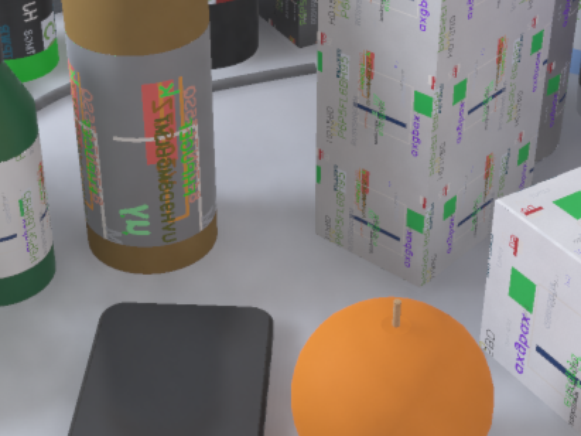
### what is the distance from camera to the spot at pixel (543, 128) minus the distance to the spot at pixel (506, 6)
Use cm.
10.3 cm.

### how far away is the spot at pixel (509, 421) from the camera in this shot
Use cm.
48.4 cm.

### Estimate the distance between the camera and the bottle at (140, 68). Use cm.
49.8 cm.

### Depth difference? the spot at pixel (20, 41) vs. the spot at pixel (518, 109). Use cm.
12.9 cm.

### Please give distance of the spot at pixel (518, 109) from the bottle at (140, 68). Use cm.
16.7 cm.

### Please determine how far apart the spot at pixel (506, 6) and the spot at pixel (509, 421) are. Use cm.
16.3 cm.

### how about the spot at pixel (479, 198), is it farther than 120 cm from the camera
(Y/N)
N.

